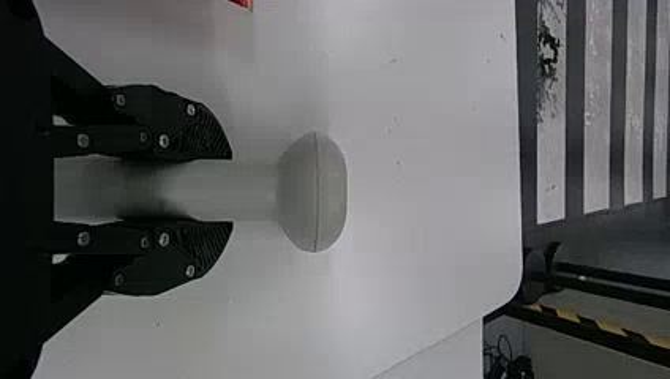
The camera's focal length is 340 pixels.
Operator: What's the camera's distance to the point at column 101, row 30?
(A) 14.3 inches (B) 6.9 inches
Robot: B
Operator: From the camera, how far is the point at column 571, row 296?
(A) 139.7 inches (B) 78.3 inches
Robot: B
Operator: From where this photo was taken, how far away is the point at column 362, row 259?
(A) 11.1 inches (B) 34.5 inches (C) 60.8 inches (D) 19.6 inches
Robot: A
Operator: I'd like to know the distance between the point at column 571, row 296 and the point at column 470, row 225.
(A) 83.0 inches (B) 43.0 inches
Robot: A
